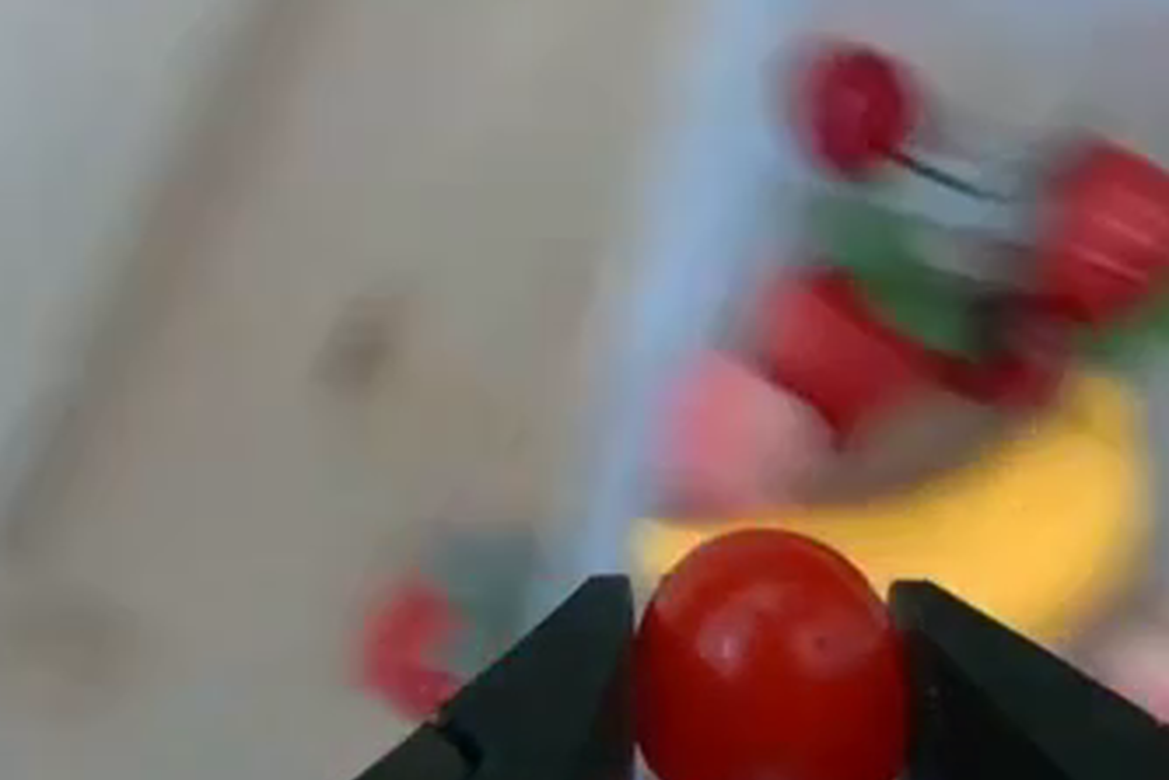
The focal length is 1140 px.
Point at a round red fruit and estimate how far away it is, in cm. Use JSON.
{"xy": [1128, 225], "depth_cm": 18.4}
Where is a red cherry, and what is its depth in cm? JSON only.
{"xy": [771, 683], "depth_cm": 9.0}
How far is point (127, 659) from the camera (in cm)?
20.3
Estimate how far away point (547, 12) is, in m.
0.198
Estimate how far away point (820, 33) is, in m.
0.203
